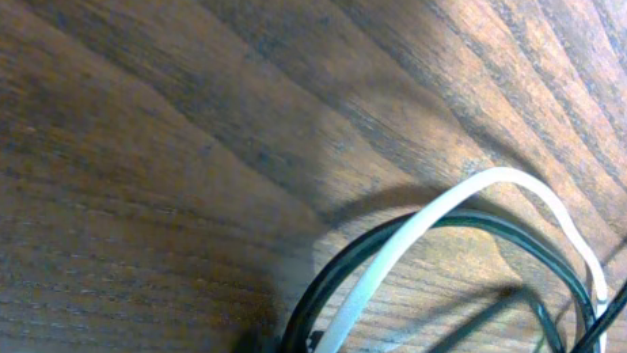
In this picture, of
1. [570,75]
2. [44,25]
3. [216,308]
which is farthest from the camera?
[570,75]

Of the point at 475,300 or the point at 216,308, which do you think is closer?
the point at 216,308

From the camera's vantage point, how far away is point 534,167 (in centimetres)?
12.7

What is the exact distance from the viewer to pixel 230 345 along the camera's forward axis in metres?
0.090

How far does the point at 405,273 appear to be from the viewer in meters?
0.113

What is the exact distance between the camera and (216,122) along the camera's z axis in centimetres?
7.3

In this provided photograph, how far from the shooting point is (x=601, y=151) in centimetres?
14.4

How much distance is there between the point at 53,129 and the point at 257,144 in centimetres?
3.2

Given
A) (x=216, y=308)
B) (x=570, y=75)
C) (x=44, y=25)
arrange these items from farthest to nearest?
(x=570, y=75)
(x=216, y=308)
(x=44, y=25)

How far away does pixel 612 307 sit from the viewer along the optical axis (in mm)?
188

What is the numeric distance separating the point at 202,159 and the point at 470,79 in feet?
0.207

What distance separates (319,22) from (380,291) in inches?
2.59

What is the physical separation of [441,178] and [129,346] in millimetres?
78

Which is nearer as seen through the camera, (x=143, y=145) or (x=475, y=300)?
(x=143, y=145)

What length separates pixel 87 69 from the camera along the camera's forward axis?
0.060m

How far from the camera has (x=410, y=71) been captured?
9.1 centimetres

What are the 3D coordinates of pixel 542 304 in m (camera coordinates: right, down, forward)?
(0.082, 0.046, 0.160)

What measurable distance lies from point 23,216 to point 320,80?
0.053 m

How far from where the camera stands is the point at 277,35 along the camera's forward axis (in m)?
0.074

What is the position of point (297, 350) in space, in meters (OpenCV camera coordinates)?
(-0.003, 0.037, 0.091)

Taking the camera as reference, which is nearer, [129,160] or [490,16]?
[129,160]

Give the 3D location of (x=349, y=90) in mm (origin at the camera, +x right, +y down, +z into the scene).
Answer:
(7, -16, 85)

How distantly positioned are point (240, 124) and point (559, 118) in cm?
9.4
